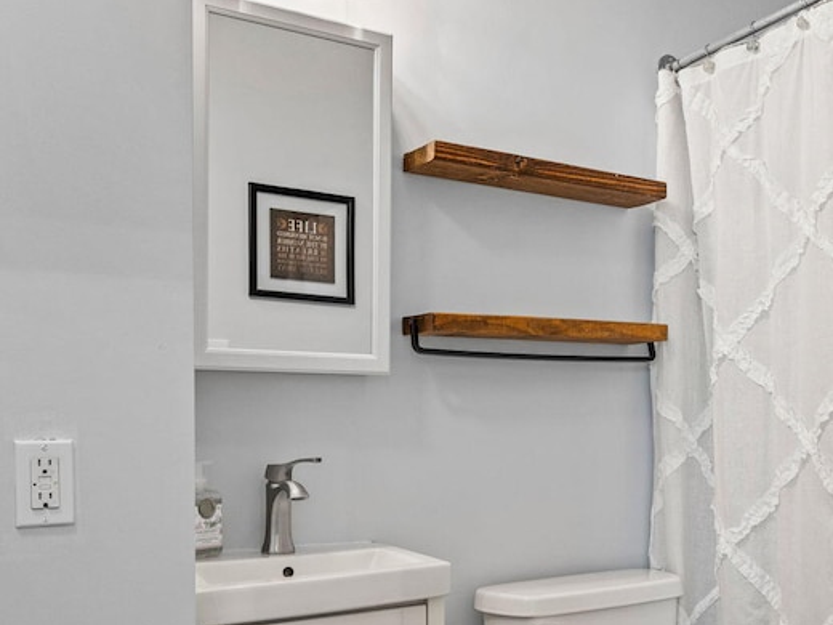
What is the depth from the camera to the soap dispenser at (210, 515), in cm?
182.6
